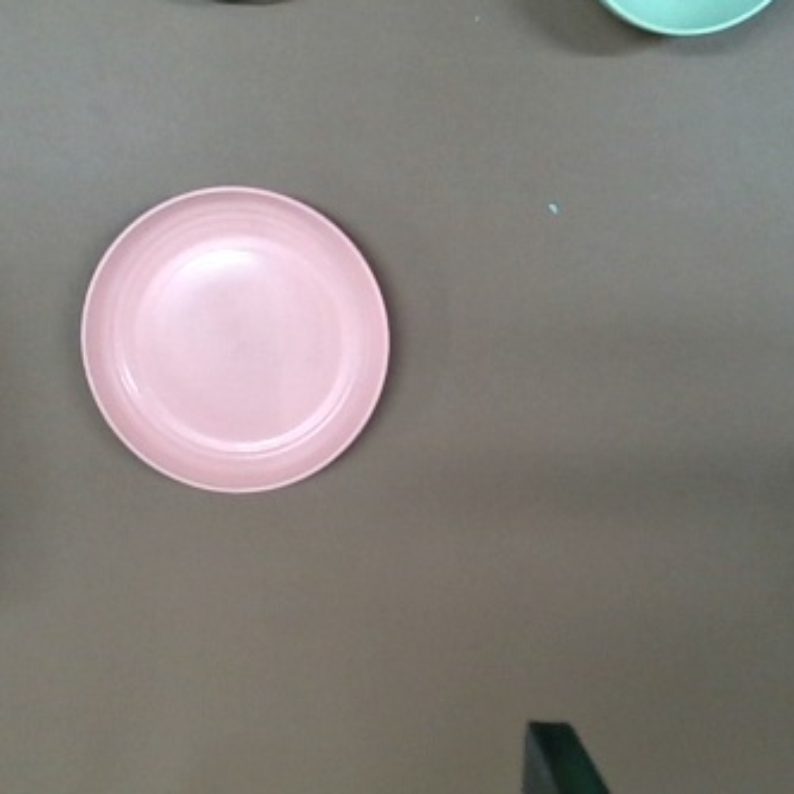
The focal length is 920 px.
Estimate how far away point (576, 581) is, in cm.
64.4
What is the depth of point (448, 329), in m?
0.608
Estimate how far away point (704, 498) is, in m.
0.626
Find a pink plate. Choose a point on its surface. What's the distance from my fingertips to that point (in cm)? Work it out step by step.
Where the fingertips would meet: at (253, 772), depth: about 16.4 cm
Pink plate: at (234, 312), depth: about 61.0 cm
Ahead = object depth - fingertip depth = 61.0 - 16.4 = 44.6 cm
Right of the fingertips: about -4.1 cm
Down from the fingertips: about -13.6 cm
Straight-line distance = sqrt(ahead^2 + right^2 + down^2) = sqrt(44.6^2 + (-4.1)^2 + (-13.6)^2) = 46.8 cm
